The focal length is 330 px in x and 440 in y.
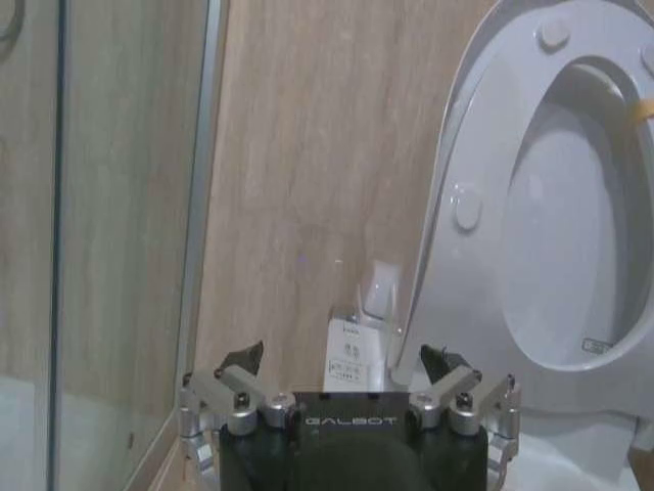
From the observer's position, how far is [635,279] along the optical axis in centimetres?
43.6

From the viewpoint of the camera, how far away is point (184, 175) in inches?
27.73

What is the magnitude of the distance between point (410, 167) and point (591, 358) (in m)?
0.41

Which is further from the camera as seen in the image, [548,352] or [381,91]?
[381,91]

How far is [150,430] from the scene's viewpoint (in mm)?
713

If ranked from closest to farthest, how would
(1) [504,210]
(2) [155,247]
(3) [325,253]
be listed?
(1) [504,210], (2) [155,247], (3) [325,253]

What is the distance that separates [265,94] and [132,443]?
1.958 ft

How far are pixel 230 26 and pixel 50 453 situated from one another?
63.4cm

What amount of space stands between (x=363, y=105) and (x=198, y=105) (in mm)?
348

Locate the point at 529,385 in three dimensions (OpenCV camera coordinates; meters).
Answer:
(0.272, 0.135, 0.441)

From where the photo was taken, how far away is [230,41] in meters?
0.70

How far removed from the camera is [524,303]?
484 mm

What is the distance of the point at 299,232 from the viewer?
29.76 inches

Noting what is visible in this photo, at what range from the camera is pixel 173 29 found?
0.61 m

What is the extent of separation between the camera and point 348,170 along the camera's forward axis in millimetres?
733

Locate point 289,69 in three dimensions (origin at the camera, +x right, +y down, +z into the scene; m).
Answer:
(-0.083, -0.292, 0.706)

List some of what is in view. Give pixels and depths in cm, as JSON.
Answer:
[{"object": "raised toilet lid", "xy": [460, 205], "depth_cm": 39.8}, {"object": "long white button panel", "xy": [353, 358], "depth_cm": 51.3}, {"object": "tiled wall", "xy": [307, 184], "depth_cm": 74.1}]

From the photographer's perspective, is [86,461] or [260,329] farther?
[260,329]
